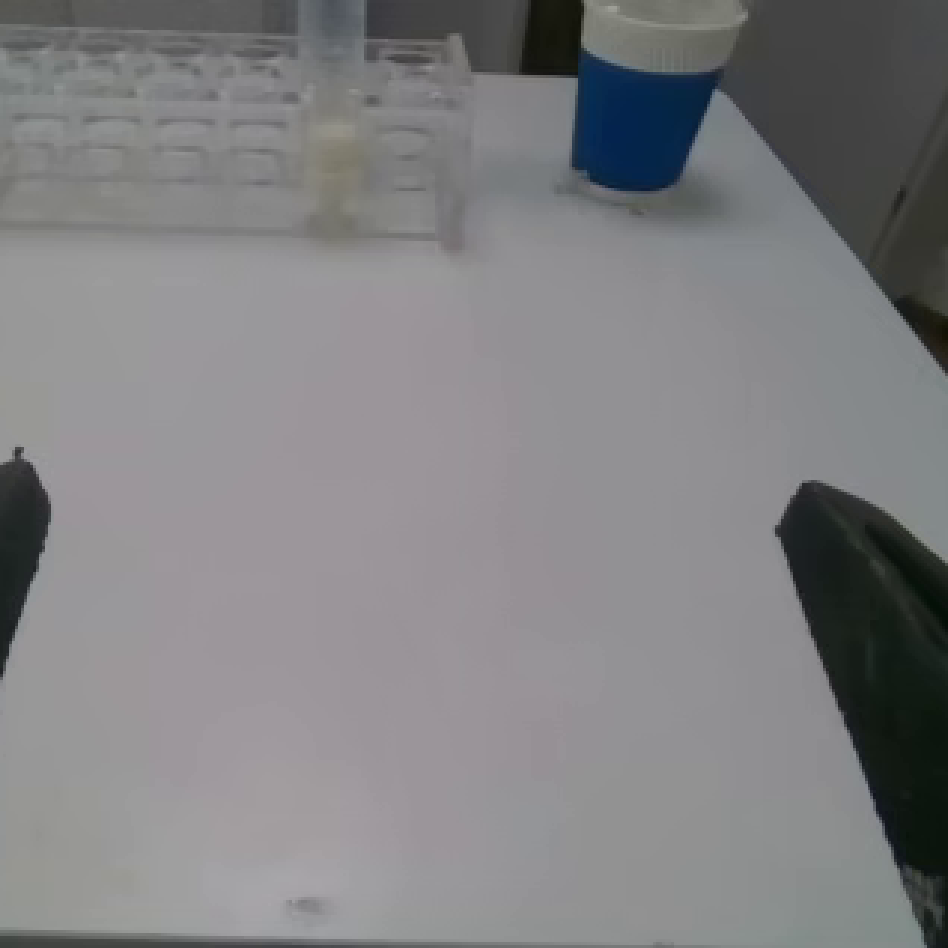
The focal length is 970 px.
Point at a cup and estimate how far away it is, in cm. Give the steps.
Position in the image: (660, 43)
Edge pixels: (580, 92), (708, 102)
Apparent size = √((708 − 580)² + (102 − 92)²) = 128 px
Physical size ≈ 6.2 cm
Depth = focal length × physical size ÷ apparent size = 970 × 6.2 ÷ 128 = 47.0 cm
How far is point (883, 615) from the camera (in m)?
0.098
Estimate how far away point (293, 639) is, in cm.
29.1
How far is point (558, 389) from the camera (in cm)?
38.7
